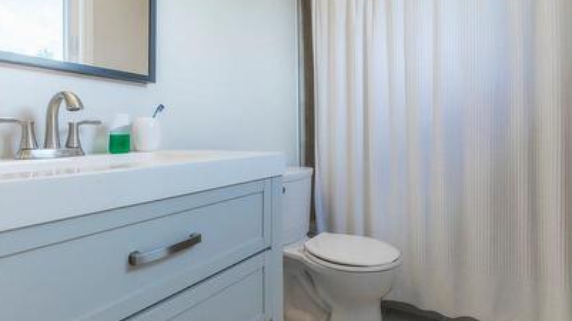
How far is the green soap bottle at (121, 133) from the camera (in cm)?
110.4
